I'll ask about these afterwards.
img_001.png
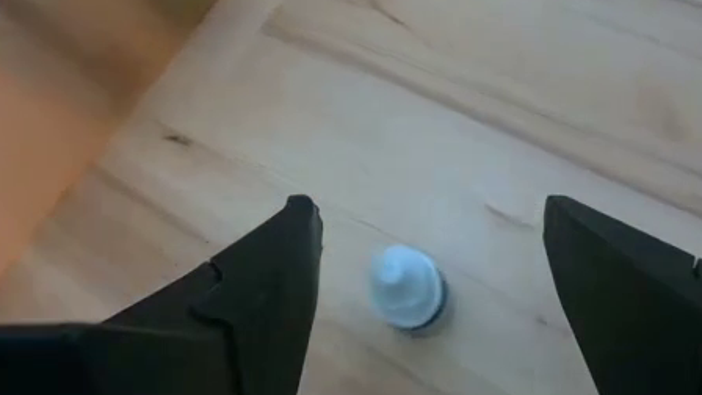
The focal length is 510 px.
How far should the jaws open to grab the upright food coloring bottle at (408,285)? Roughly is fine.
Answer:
17 millimeters
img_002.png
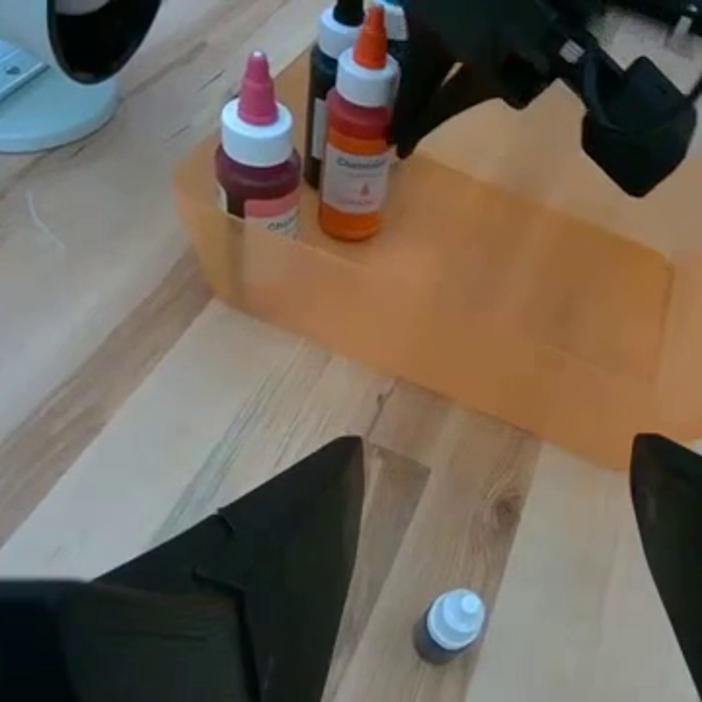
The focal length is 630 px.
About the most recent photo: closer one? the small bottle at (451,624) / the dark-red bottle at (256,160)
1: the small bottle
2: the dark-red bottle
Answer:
1
